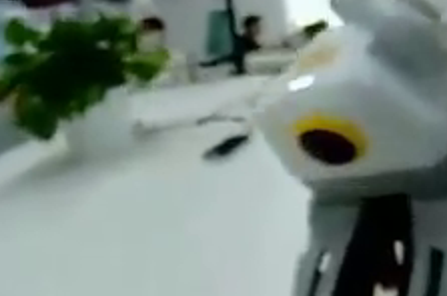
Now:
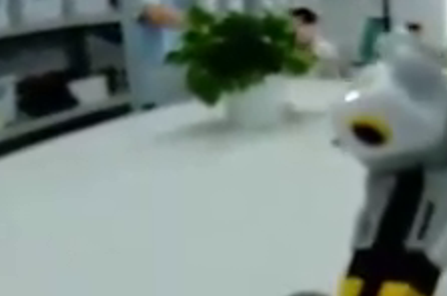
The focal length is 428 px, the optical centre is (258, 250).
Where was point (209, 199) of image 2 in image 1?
[60, 279]
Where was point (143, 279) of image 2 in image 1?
out of view
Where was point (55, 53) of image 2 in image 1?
out of view
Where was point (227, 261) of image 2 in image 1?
out of view
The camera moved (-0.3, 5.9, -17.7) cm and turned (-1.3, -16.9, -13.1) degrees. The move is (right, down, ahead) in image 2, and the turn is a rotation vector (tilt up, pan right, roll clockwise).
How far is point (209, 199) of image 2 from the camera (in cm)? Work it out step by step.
Match in image 1: (60, 279)
Lens distortion: too large to triangulate
Depth by eye: about 57.5 cm
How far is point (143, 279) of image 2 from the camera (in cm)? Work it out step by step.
Match in image 1: out of view, so can't triangulate
Depth by eye: about 39.5 cm
